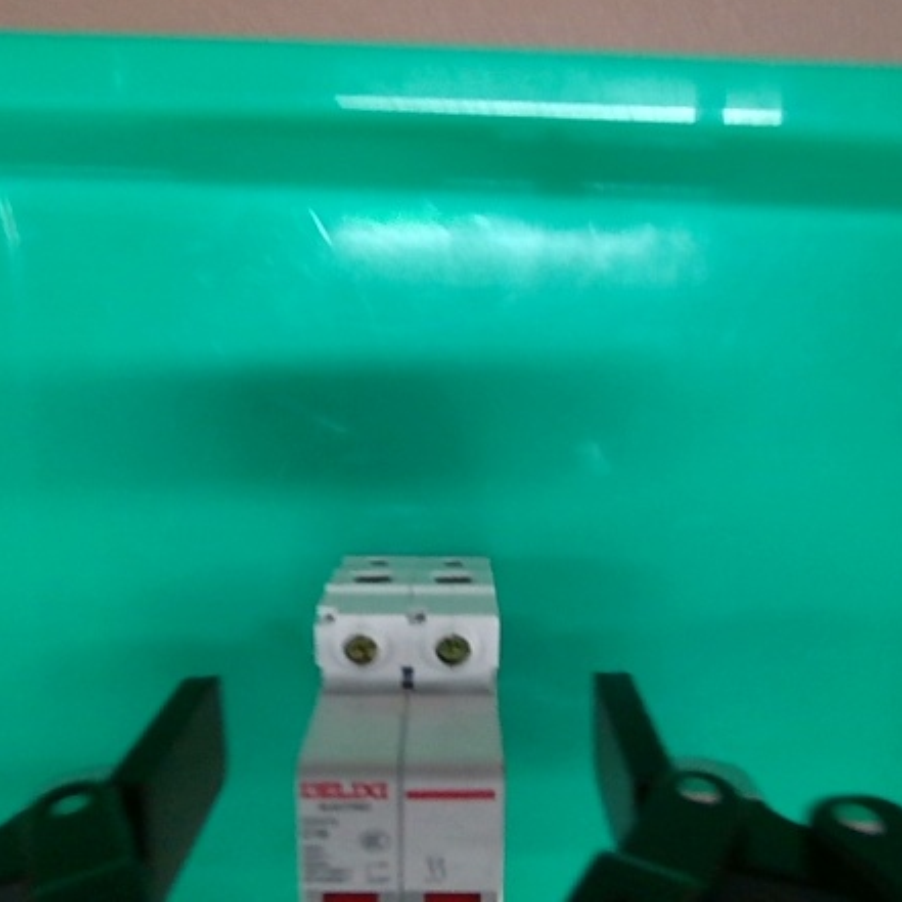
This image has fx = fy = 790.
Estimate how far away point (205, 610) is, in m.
0.197
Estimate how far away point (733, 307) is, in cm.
18.6
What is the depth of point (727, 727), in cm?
20.1
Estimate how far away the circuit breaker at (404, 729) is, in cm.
14.3
